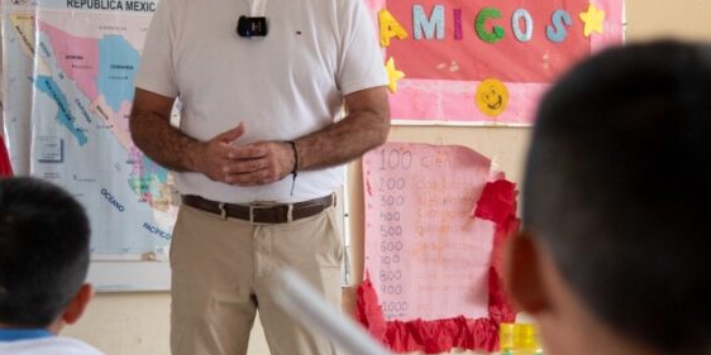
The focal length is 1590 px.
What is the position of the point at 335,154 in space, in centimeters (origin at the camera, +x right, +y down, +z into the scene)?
(-5, -6, 404)

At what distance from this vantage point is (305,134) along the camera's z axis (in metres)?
4.08

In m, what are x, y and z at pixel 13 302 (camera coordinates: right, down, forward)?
(-0.46, 0.17, 2.12)

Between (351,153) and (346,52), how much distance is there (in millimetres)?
288

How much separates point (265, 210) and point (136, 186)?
0.66m

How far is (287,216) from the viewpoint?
409cm

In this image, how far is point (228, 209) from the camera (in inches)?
160

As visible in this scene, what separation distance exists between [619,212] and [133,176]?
3.74 m

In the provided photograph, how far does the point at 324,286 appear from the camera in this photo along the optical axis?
4.06 metres

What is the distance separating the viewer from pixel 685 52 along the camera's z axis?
3.11 feet

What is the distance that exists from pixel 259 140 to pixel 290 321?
0.47 metres

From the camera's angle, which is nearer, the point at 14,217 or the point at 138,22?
the point at 14,217

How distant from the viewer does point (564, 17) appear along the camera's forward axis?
16.9 ft

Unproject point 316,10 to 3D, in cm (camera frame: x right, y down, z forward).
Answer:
(-10, -43, 416)

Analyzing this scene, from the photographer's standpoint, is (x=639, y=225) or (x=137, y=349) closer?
(x=639, y=225)

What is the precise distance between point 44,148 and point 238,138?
741 mm

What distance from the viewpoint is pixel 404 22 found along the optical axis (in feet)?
16.2

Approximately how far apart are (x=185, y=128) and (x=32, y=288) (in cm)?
206

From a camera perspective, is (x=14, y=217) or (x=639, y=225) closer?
(x=639, y=225)

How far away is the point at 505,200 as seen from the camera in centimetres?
503

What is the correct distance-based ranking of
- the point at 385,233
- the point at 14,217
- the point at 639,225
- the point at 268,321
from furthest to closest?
the point at 385,233
the point at 268,321
the point at 14,217
the point at 639,225

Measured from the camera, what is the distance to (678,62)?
0.94 metres

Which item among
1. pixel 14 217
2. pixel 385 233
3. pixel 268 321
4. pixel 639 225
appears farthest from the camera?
pixel 385 233
